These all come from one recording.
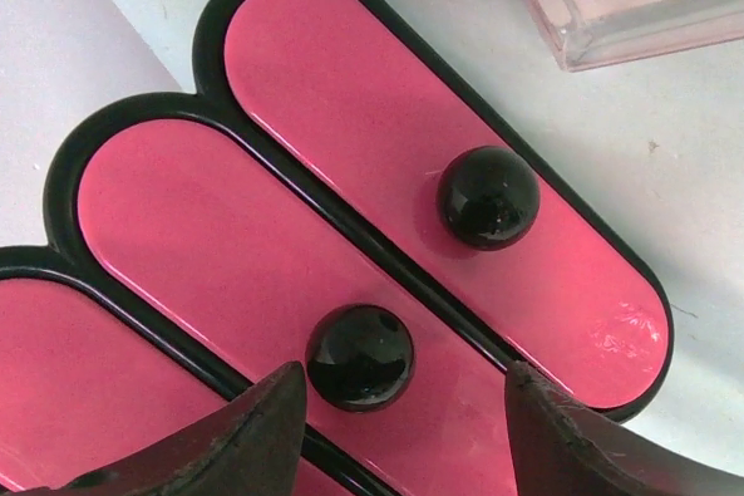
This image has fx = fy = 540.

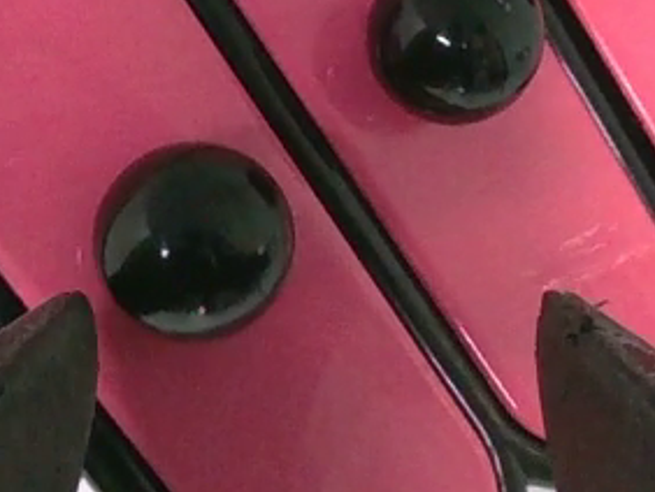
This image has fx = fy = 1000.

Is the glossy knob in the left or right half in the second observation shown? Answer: Left.
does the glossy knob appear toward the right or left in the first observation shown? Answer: Right.
